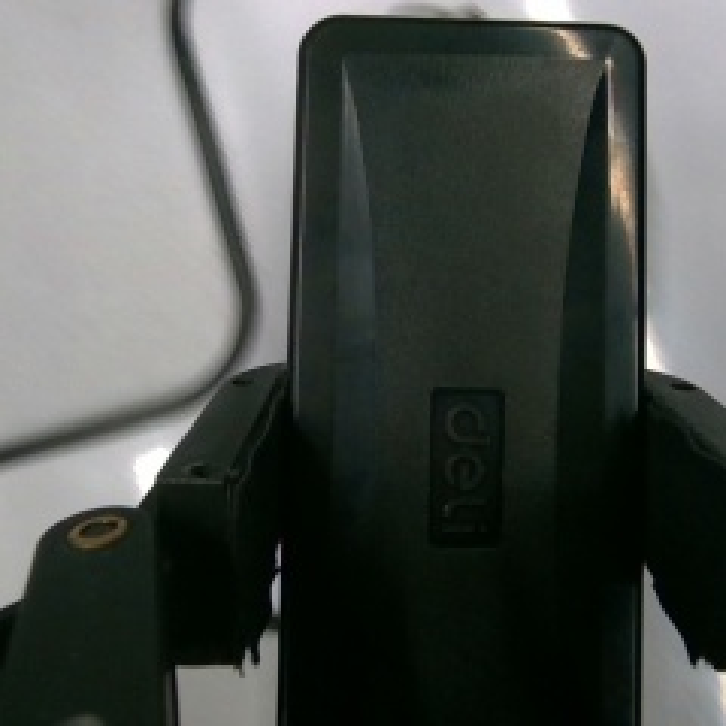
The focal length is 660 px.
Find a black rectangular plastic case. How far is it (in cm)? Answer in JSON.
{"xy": [464, 494], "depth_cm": 7.8}
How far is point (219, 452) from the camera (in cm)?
6.8
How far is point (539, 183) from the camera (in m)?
0.080
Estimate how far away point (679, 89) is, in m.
0.122
